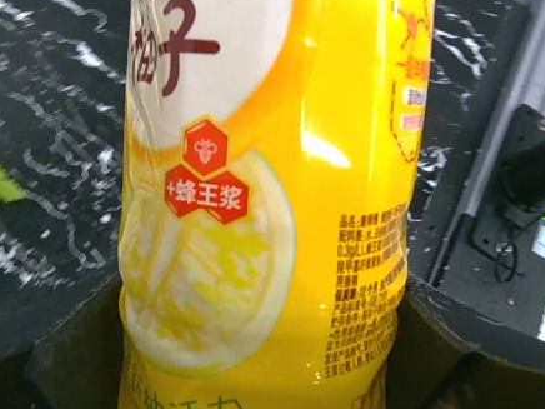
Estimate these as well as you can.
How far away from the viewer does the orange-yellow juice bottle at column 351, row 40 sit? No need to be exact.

Its depth is about 0.07 m.

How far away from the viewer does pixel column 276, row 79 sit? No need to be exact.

Its depth is about 0.07 m.

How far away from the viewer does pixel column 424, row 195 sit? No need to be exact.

Its depth is about 0.51 m.

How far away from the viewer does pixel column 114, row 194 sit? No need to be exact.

Its depth is about 0.42 m.

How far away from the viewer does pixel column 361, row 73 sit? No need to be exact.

Its depth is about 0.07 m.

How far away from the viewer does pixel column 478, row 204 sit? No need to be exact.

Its depth is about 0.52 m.

